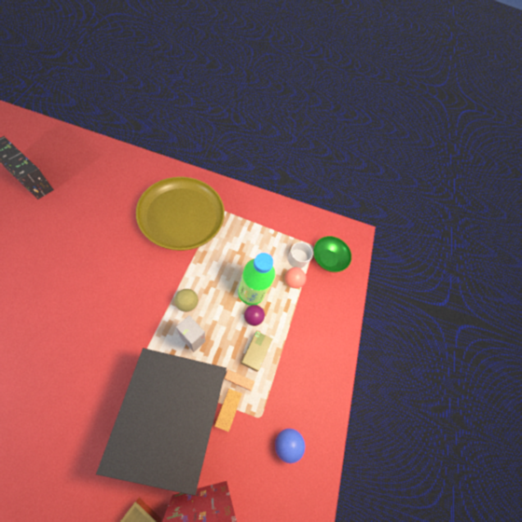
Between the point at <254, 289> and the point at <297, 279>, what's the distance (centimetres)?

11.4 centimeters

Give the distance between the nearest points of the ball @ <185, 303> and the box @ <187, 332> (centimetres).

2.5 centimeters

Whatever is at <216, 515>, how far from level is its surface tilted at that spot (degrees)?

90 degrees

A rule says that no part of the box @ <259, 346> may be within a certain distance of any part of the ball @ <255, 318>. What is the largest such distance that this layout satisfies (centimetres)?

0.9 centimeters

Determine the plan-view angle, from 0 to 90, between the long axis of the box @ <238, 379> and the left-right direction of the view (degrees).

22 degrees

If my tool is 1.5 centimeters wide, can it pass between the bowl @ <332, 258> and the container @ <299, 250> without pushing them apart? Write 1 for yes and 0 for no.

0

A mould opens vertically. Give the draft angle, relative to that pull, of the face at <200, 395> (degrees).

90 degrees

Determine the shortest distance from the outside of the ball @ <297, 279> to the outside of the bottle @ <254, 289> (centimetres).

4.1 centimeters

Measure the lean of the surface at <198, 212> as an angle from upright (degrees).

90 degrees

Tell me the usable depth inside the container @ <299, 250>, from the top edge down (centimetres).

3.0 centimeters

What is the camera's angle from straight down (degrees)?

26 degrees

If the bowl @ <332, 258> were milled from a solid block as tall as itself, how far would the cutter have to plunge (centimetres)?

2.2 centimeters

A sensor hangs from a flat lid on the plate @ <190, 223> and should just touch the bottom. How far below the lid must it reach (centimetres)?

1.8 centimeters

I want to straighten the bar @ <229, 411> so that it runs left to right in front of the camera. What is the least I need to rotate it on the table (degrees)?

70 degrees

